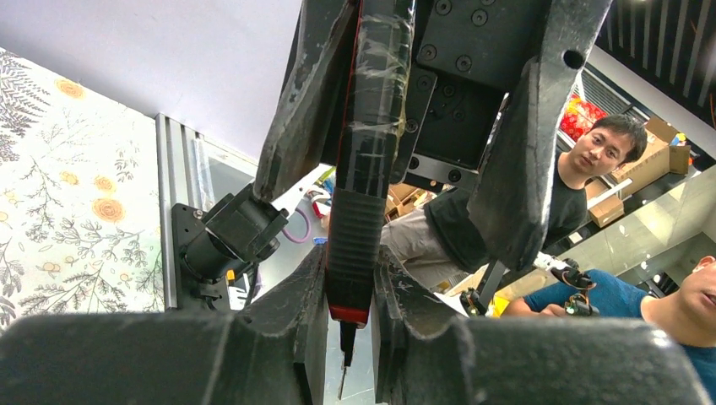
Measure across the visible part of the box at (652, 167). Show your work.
Physical size ≈ 61.8 cm
Opposite edges: (637, 191), (677, 131)
Apparent size = sqrt((677 - 637)^2 + (191 - 131)^2) = 72 px
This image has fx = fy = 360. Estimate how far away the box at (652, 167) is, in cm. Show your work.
Depth = focal length * physical size / apparent size = 360 * 61.8 / 72 = 309.0 cm
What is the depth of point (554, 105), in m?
0.111
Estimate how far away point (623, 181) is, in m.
3.178
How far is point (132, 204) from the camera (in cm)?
48.2
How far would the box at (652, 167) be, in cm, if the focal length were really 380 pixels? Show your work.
Depth = focal length * physical size / apparent size = 380 * 61.8 / 72 = 326.2 cm
